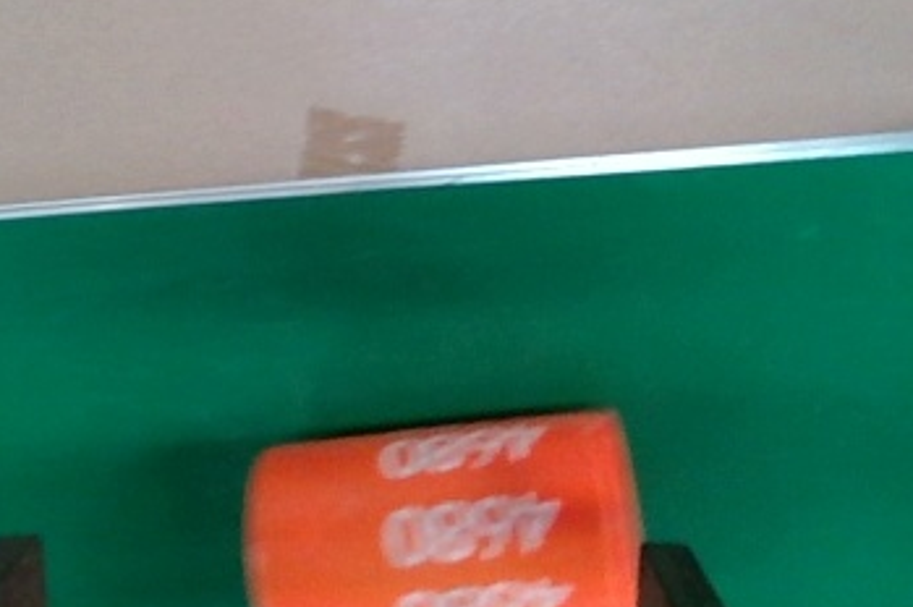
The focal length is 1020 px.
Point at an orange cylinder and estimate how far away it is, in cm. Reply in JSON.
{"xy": [443, 535], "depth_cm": 20.2}
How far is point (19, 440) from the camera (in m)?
0.25
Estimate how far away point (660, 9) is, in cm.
29.2
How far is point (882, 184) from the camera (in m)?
0.23
